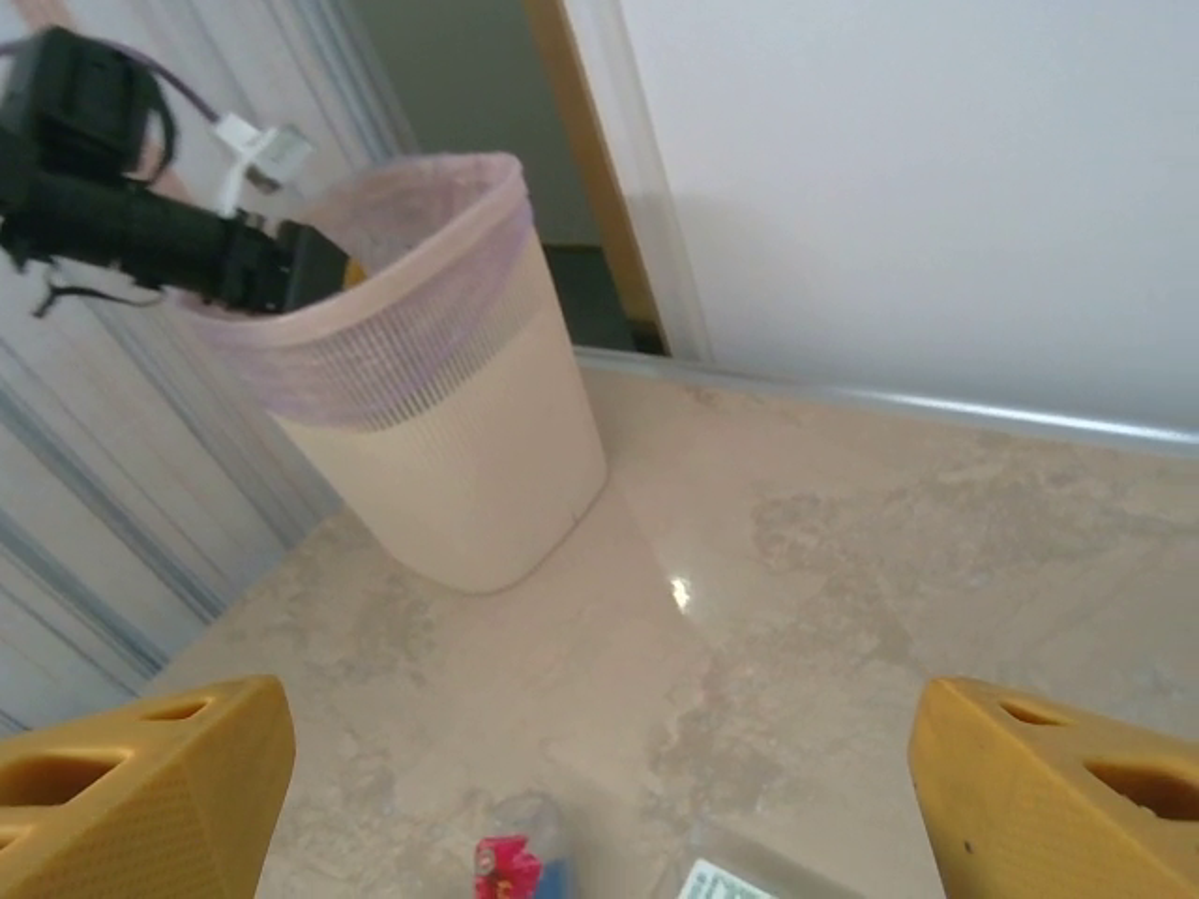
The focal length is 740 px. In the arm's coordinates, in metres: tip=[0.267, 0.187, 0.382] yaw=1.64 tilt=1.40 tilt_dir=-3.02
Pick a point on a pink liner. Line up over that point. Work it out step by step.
Pink liner: at (413, 263)
Spot straight below the gripper: below the picture
Gap right in the picture ≈ -0.147 m
Gap up in the picture ≈ 0.387 m
Picture right, in the arm's axes = (cos(yaw), sin(yaw)) = (cos(1.64), sin(1.64)) = (-0.069, 0.998)
Picture up, in the arm's axes = (-sin(yaw), cos(yaw)) = (-0.998, -0.069)
Move = gap right * picture right + gap up * picture up = -0.147 * (-0.069, 0.998) + 0.387 * (-0.998, -0.069) = (-0.376, -0.173) m
Target = tip + move = (0.267, 0.187) + (-0.376, -0.173) = (-0.109, 0.014) m
Length of the move = sqrt((-0.376)^2 + (-0.173)^2) = 0.414 m
Already lined up (within 0.02 m)? 0.414 >= 0.02, so no
